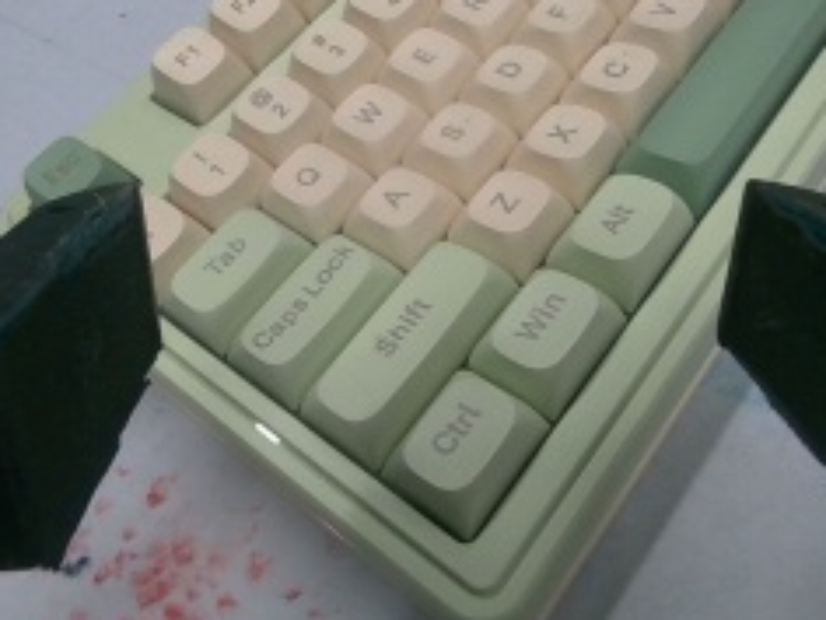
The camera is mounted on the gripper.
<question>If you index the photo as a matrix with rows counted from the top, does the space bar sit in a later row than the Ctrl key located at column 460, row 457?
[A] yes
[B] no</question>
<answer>[B] no</answer>
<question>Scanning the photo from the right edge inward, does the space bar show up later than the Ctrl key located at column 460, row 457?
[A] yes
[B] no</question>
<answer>[B] no</answer>
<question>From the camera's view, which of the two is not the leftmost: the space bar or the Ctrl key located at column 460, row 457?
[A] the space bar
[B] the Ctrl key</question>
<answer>[A] the space bar</answer>
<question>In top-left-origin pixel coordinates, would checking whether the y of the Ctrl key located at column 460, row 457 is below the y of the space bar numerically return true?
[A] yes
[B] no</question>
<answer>[B] no</answer>
